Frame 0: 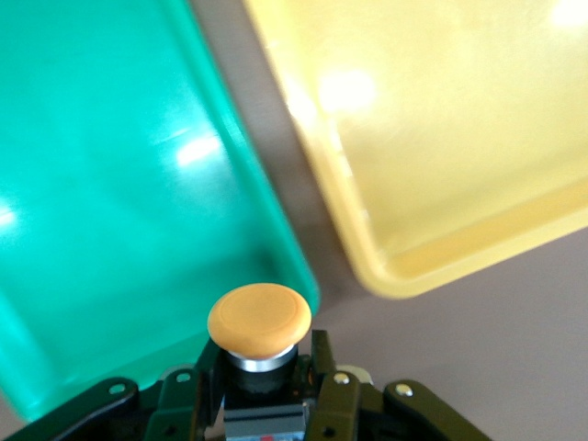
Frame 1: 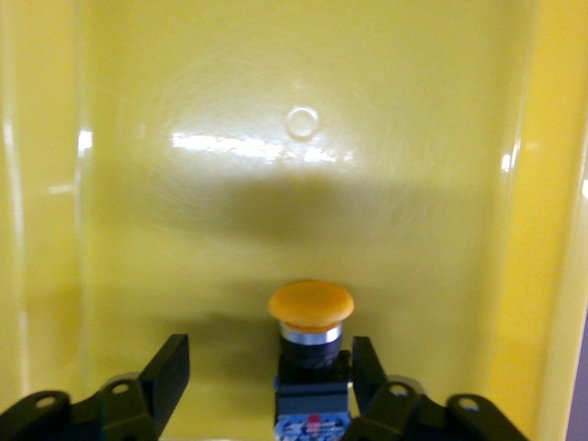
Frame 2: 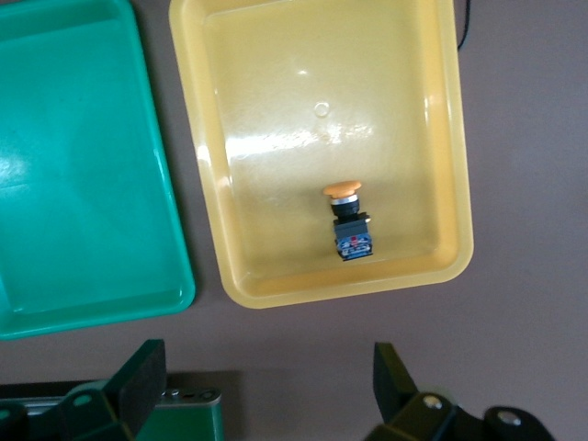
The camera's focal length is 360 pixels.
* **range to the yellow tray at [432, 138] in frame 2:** 36.7 centimeters.
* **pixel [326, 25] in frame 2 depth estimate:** 35.5 centimeters.
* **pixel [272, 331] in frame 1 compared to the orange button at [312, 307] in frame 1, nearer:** The orange button at [312, 307] in frame 1.
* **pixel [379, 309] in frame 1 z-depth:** 18.5 centimeters.
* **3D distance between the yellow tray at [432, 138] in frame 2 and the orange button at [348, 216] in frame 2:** 12.0 centimeters.
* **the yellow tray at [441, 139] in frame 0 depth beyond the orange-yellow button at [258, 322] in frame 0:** 12.8 centimeters.
